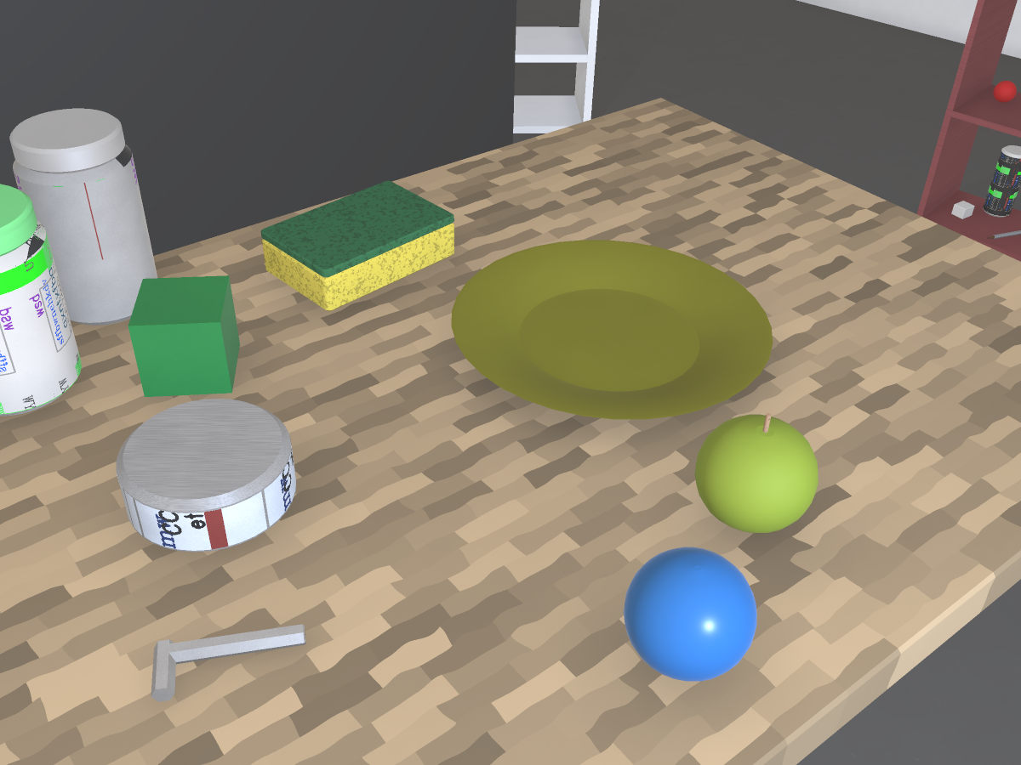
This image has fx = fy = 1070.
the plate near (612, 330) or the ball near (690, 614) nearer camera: ball
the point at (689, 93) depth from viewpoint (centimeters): 264.4
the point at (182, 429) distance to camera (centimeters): 54.0
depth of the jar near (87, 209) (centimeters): 62.1
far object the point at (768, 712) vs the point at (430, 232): point at (430, 232)
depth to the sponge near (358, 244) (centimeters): 69.9
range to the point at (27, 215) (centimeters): 55.7
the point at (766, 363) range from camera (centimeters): 62.9
